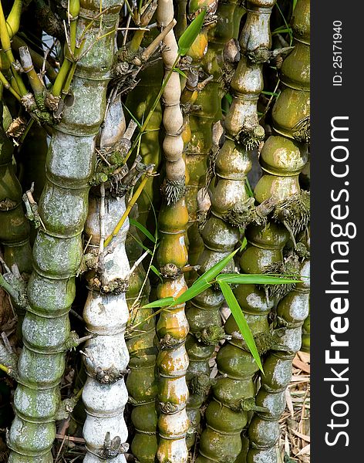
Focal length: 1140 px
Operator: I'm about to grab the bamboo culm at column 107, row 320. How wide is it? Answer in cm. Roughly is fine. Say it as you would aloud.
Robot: six centimetres
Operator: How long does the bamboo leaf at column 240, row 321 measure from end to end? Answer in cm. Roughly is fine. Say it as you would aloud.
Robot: fourteen centimetres
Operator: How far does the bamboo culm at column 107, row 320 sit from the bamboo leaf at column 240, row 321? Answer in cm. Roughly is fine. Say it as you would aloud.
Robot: twenty centimetres
